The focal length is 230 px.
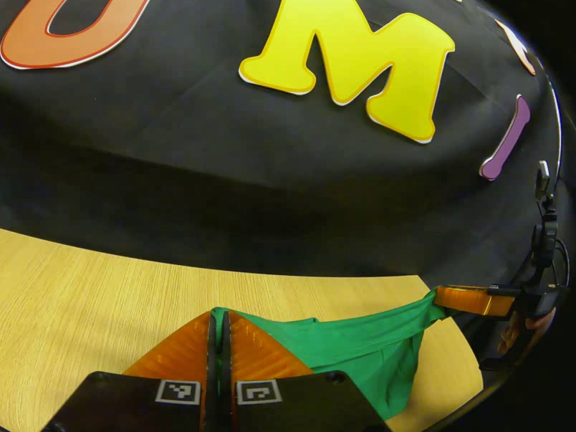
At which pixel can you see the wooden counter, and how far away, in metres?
[72, 314], 0.144 metres

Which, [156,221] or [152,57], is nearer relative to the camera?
[152,57]

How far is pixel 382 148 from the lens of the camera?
317 mm

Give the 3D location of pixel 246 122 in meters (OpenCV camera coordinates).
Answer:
(-0.044, -0.127, 0.248)

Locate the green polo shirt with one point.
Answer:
(344, 343)

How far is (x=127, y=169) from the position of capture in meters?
0.227

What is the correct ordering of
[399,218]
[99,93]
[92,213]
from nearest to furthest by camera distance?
[99,93]
[92,213]
[399,218]

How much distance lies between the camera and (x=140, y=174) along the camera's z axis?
23.8cm

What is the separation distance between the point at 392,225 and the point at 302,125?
26.8 cm

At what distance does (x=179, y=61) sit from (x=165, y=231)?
268 mm

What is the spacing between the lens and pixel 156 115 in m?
0.209

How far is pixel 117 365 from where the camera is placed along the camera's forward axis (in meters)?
0.131

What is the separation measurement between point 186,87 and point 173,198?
6.51 inches

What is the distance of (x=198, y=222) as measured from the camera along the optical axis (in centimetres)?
30.4

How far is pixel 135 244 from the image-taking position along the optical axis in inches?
11.30

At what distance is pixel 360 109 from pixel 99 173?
367 mm

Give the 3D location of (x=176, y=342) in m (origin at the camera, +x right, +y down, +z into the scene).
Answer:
(-0.054, 0.078, 0.092)

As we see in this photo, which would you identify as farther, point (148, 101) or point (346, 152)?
point (346, 152)

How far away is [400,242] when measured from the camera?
42.7 centimetres
